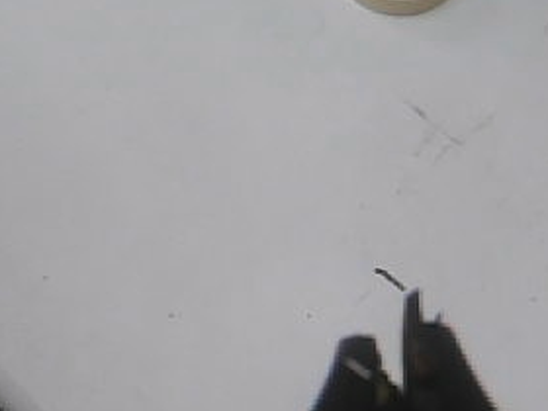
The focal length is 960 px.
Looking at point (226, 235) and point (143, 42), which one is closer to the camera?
point (226, 235)

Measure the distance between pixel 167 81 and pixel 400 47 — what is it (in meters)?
0.108

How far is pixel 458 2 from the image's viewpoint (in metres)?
0.455

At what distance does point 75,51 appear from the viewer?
0.445 meters

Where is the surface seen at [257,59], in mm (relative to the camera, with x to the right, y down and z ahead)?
(-8, -67, 443)

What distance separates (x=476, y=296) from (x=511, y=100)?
0.319 ft

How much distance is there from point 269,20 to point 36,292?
6.32 inches

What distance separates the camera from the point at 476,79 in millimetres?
437

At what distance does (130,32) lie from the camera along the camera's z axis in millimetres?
449

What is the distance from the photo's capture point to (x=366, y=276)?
398 mm

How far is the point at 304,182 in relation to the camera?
41.6cm

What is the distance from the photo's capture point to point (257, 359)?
38.5 cm

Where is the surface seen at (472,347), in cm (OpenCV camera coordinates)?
(8.0, 5.7, 38.5)

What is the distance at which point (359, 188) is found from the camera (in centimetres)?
41.5

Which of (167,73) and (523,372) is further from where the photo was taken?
(167,73)

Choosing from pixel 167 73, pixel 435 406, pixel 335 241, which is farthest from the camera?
pixel 167 73

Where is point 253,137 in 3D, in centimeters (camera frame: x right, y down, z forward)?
(-0.9, -3.0, 42.6)

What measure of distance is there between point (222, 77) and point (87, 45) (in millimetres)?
63

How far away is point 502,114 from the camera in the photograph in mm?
429

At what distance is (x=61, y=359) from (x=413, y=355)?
29.4 centimetres

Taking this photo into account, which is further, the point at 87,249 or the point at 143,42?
the point at 143,42

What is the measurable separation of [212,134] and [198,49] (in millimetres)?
45

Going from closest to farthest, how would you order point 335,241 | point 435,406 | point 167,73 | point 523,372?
1. point 435,406
2. point 523,372
3. point 335,241
4. point 167,73
